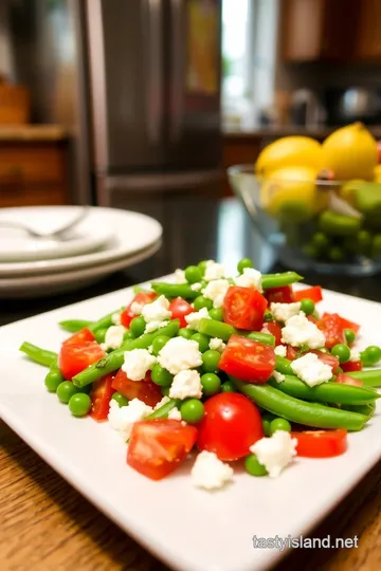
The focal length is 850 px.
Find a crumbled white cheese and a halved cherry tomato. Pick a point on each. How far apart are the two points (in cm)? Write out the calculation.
Crumbled white cheese: at (275, 452), depth ≈ 31.4 cm
Halved cherry tomato: at (159, 446), depth ≈ 31.5 cm
Offset in the image plane ≈ 4.3 cm
Depth offset = 31.5 - 31.4 = 0.1 cm
Straight-line distance = √(offset in the image plane² + depth offset²) = √(4.3² + 0.1²) = 4.3 cm
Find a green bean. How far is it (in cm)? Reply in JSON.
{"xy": [300, 408], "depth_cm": 34.3}
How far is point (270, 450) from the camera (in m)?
0.313
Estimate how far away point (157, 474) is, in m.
0.314
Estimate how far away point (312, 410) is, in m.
0.344
